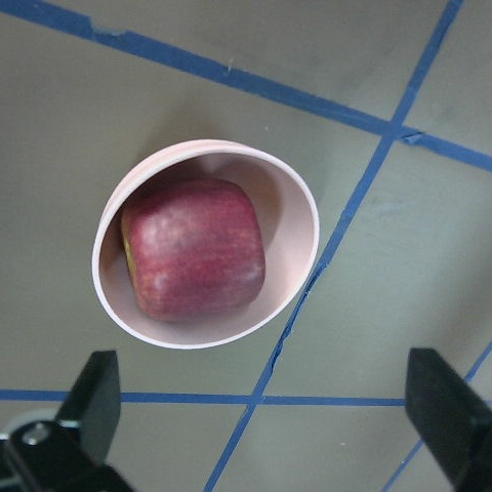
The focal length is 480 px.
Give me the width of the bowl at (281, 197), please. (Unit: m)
0.117 meters

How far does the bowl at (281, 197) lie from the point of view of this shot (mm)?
268 millimeters

